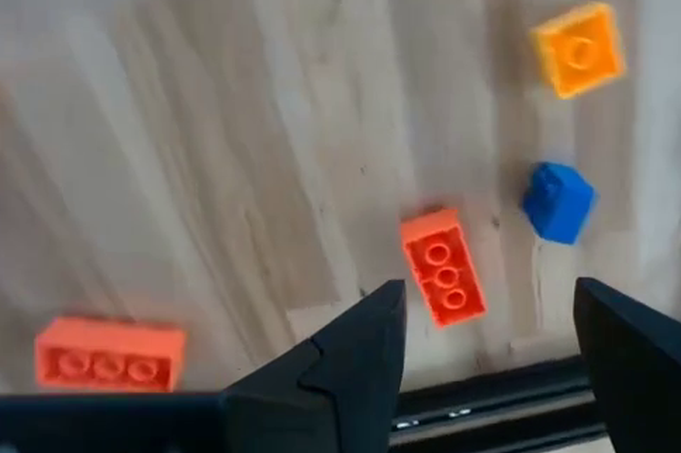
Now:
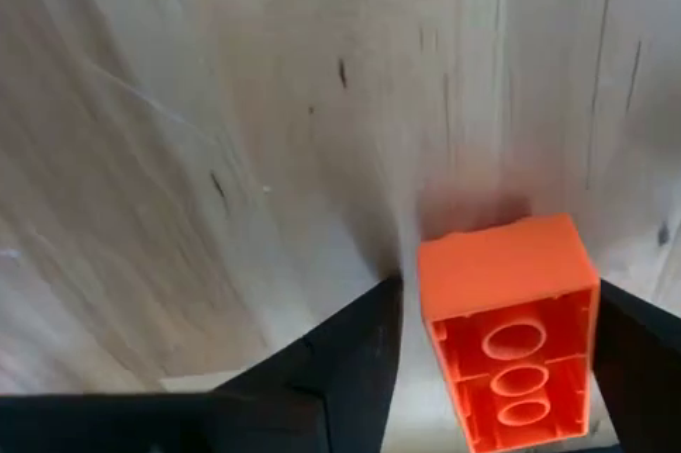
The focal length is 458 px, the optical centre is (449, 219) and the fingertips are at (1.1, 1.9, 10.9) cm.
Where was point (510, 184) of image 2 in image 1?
[426, 196]
